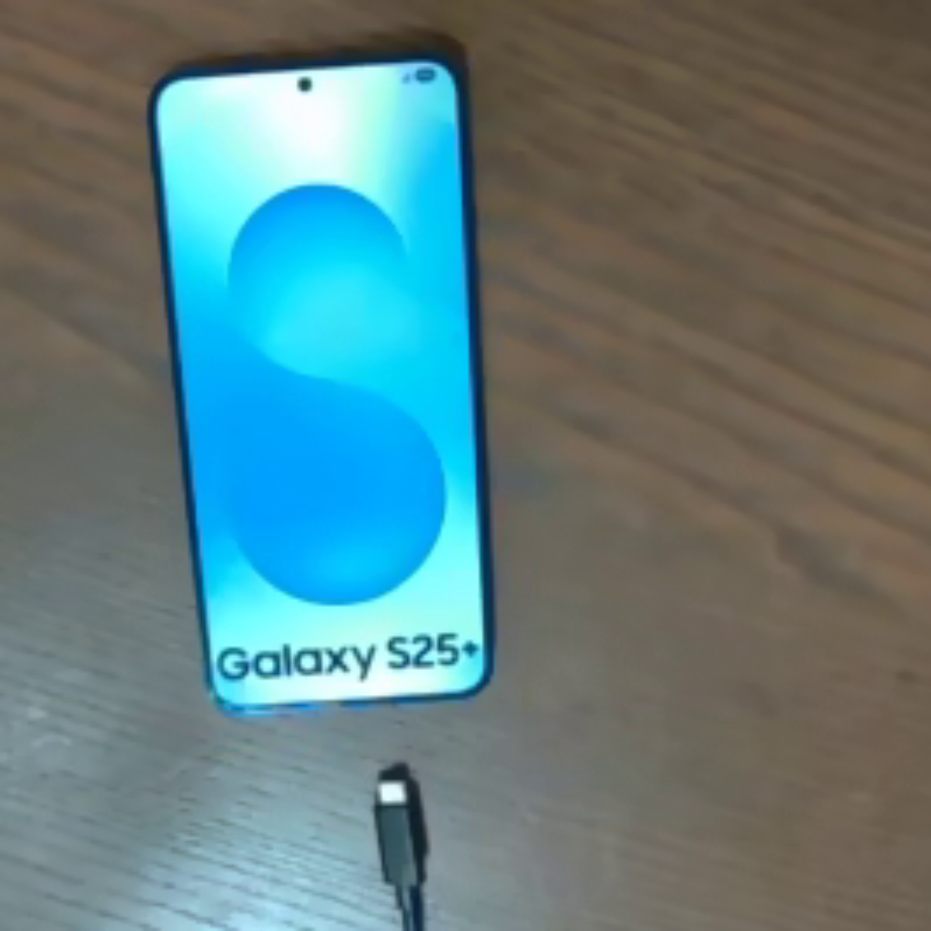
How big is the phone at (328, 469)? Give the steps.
True size ~ 15.4 cm
Edges: (307, 61), (340, 701)
Apparent size = sqrt((340 - 307)**2 + (701 - 61)**2) = 641 px
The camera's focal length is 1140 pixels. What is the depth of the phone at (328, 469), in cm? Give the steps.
Depth = focal length * true size / apparent size = 1140 * 15.4 / 641 = 27.4 cm
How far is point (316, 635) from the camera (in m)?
0.29
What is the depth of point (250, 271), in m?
0.27
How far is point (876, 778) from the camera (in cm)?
31.4
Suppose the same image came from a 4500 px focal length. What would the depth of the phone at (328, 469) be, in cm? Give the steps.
Depth = focal length * true size / apparent size = 4500 * 15.4 / 641 = 108.1 cm
